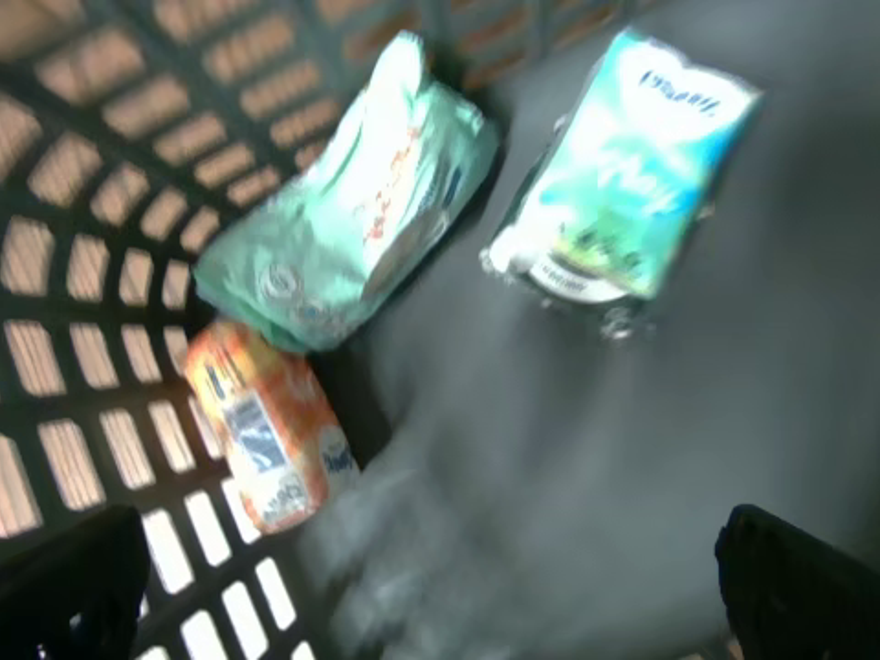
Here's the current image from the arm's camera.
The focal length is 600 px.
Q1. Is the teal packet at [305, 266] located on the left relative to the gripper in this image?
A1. Yes

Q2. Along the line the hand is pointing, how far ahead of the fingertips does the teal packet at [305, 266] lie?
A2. Close to 0.123 metres.

